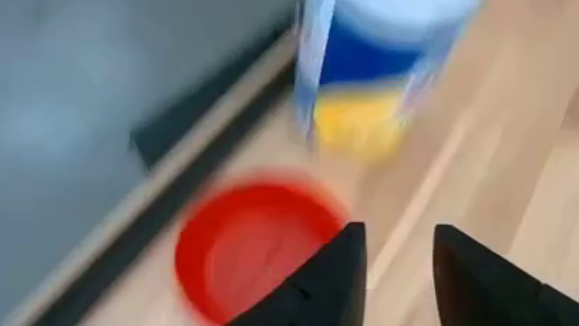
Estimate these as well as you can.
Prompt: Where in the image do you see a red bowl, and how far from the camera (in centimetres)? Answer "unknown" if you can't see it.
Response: column 252, row 251, 35.3 cm

